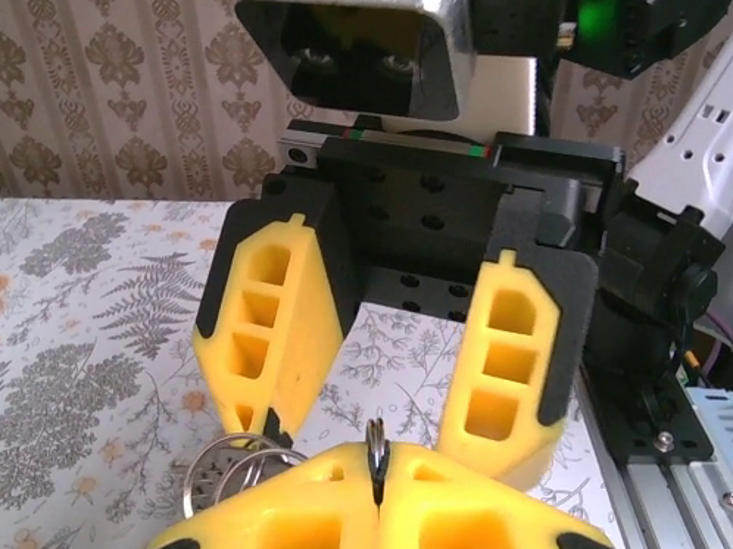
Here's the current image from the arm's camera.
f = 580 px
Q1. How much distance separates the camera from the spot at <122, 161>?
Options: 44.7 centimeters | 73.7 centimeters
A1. 73.7 centimeters

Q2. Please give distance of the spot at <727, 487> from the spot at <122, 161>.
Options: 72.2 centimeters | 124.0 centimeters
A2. 72.2 centimeters

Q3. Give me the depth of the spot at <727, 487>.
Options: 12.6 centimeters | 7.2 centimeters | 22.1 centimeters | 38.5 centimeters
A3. 38.5 centimeters

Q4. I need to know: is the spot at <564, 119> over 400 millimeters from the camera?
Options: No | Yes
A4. Yes

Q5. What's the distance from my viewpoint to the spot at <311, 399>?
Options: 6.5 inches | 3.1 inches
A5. 6.5 inches

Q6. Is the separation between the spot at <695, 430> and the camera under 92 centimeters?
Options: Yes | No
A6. Yes

